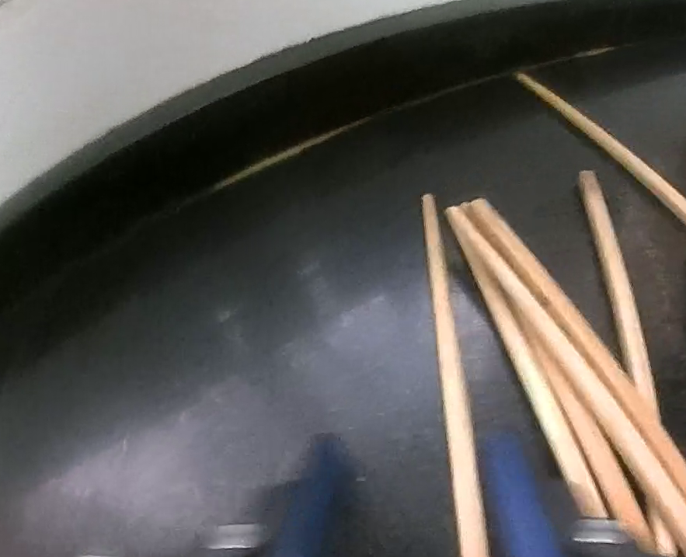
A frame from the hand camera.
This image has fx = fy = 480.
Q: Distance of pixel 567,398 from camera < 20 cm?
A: yes
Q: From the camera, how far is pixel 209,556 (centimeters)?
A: 7.4
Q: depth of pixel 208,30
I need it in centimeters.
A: 16.5
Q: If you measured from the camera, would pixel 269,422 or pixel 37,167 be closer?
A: pixel 269,422
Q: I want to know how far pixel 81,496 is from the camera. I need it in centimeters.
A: 13.0
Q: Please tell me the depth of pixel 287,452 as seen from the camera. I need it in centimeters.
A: 13.0
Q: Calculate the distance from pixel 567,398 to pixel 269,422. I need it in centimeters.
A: 8.6
